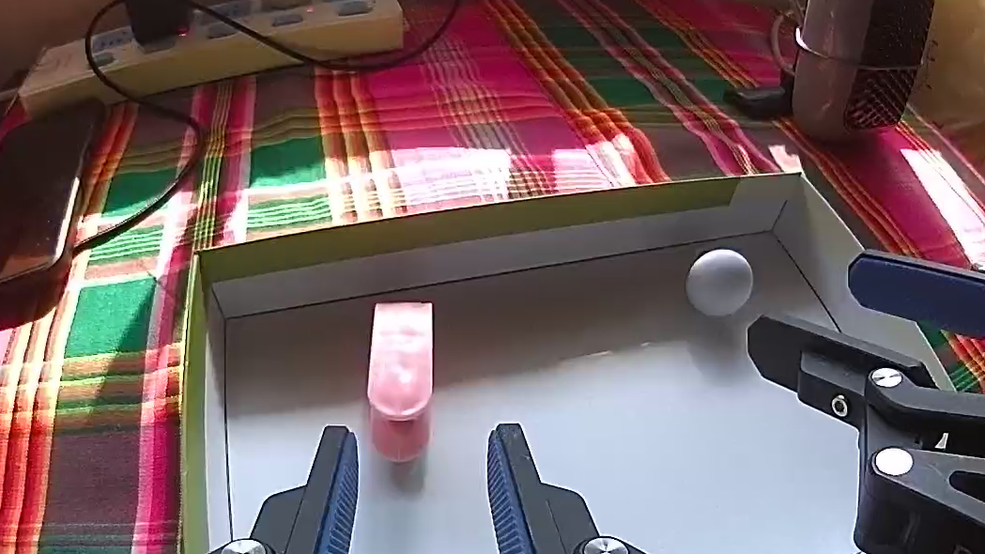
What's the span of the pink clip at (401, 379) along its longest direction? No need to be exact. 5 cm
